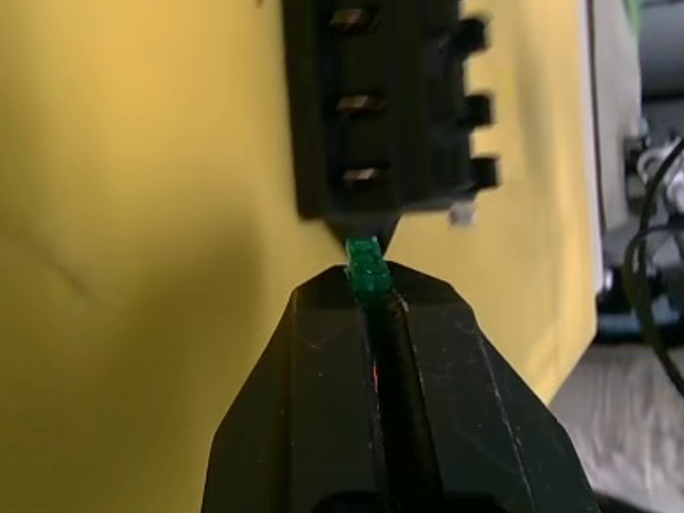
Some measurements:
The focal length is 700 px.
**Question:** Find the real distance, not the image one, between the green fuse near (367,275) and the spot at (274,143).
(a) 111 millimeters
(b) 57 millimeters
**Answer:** (b)

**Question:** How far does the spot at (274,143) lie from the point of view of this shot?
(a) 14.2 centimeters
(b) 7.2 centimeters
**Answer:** (a)

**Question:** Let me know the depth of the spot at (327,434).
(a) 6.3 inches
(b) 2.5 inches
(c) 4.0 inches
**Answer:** (b)

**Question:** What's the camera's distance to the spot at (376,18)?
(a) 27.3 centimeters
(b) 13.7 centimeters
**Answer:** (b)

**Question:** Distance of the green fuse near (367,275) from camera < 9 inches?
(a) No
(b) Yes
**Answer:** (b)

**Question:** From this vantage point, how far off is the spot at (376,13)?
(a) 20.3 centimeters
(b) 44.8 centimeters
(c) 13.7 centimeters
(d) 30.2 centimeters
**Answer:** (c)

